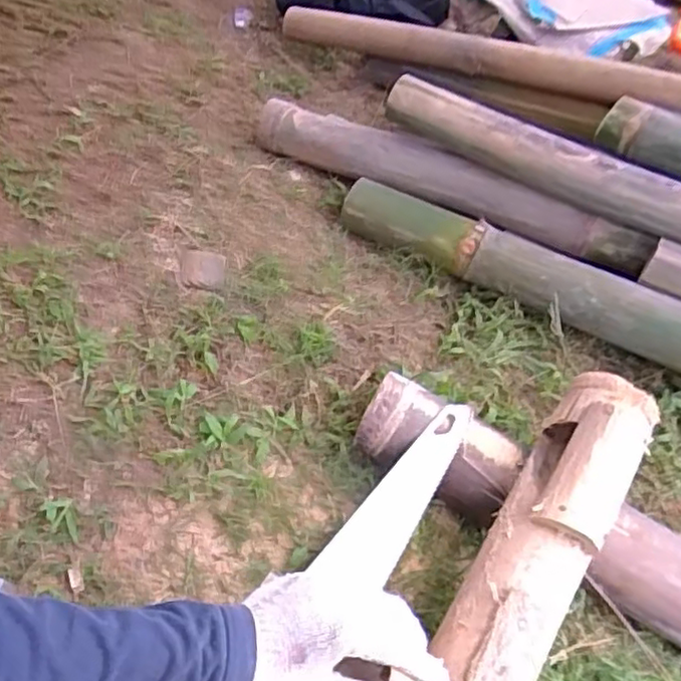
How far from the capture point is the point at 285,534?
0.750 metres

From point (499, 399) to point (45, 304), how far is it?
0.630 metres

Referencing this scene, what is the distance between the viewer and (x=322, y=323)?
0.959m

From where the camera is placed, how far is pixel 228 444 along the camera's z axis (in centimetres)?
81.0

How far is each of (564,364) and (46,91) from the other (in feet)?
3.256

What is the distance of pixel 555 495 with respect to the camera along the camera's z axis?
0.664 meters

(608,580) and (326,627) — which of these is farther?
(608,580)

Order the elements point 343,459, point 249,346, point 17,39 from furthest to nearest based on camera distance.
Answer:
point 17,39, point 249,346, point 343,459

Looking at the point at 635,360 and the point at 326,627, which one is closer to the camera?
the point at 326,627

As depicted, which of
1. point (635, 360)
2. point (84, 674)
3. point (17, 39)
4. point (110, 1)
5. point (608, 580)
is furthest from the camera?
point (110, 1)

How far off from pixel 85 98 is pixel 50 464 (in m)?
0.753

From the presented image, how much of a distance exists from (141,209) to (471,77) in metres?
0.622

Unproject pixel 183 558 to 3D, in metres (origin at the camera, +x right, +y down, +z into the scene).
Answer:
(-0.182, 0.251, 0.727)

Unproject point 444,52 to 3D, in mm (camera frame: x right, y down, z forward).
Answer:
(166, -495, 1229)

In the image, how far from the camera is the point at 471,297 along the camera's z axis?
40.52 inches

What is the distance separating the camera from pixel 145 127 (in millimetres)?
1177

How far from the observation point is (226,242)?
1.029m

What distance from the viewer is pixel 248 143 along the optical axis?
1170mm

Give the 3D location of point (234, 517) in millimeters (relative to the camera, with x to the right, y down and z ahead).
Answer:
(-127, 208, 753)

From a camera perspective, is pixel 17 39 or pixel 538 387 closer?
pixel 538 387

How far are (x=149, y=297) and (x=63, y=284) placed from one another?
0.122 m

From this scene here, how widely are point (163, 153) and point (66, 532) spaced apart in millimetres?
682

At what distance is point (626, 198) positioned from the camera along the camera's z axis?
3.193 ft
